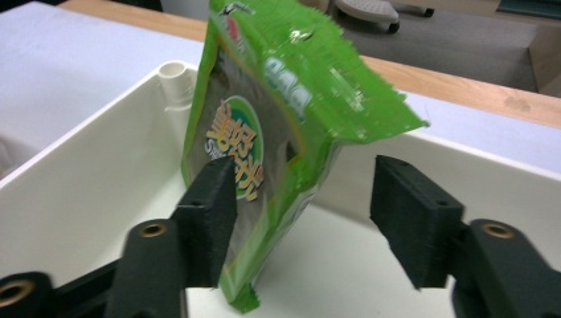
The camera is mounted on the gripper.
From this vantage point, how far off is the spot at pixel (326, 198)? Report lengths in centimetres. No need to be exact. 20 cm.
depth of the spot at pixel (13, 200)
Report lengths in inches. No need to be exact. 5 in.
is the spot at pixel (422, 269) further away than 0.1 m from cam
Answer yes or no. No.
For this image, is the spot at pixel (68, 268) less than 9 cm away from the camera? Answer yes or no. No.
